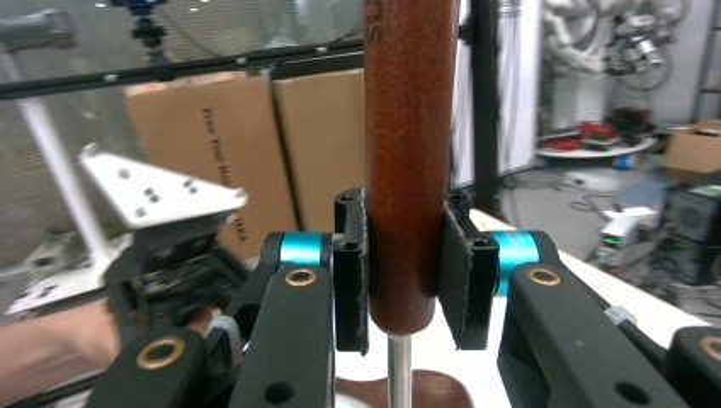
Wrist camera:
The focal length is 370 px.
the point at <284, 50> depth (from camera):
1131 mm
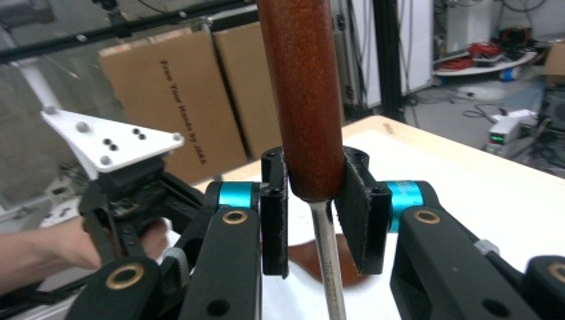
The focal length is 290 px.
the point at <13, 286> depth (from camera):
313 mm
